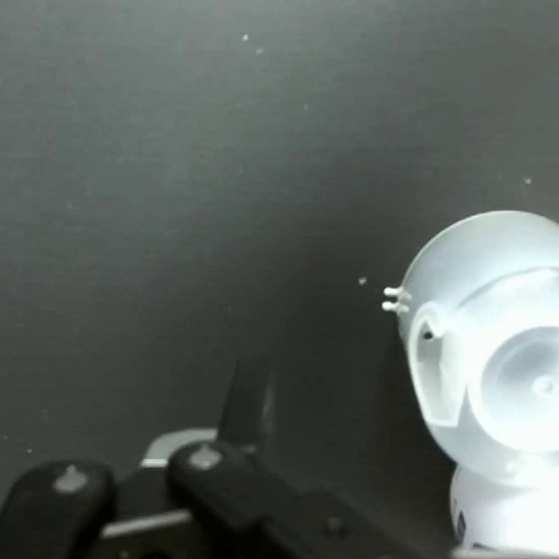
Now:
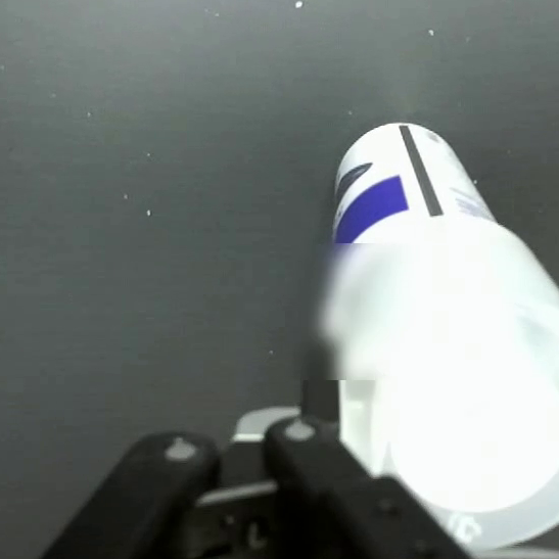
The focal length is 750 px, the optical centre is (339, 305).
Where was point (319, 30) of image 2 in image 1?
[399, 308]
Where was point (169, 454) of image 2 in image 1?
on the gripper
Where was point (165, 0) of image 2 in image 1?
[169, 307]
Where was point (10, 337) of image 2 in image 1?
out of view
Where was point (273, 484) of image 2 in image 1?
on the gripper
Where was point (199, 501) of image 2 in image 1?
on the gripper
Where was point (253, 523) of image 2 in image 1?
on the gripper
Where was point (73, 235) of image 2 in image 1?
out of view
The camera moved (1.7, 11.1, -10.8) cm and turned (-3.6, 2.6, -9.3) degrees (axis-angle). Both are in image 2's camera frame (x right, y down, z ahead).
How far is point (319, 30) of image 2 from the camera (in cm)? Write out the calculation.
In image 1: (399, 308)
Lens distortion: small
With the camera's turn undone = (399, 308) rotated by (3.6, -2.6, 9.3) degrees = (368, 268)
Parallax in y = 268 - 30 = 238 px
Pixels from centre = 268 - 305 = -37 px
Depth = (focal length * move down - pixels from centre * move ahead) / parallax = (750 * 11.1 - (-37) * (-10.8)) / 238 = (8325 - 399.6) / 238 = 7925.4 / 238 = 33.3 cm
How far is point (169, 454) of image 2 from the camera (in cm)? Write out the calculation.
In image 1: it moves with the camera, so can't triangulate
Depth by eye ≈ 11.2 cm
